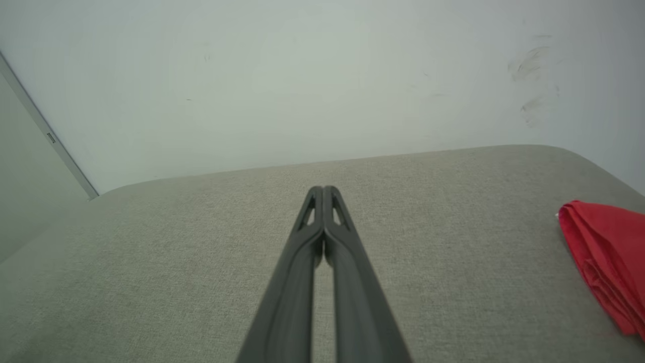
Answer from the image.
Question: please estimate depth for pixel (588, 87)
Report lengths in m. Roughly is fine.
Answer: 0.51m

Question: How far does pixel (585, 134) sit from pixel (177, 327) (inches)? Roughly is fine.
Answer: 35in

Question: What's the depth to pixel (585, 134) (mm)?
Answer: 555mm

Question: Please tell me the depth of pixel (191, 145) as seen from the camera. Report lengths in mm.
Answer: 767mm

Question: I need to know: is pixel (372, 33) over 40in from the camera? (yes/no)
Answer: no

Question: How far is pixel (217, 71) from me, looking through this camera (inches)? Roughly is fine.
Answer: 25in

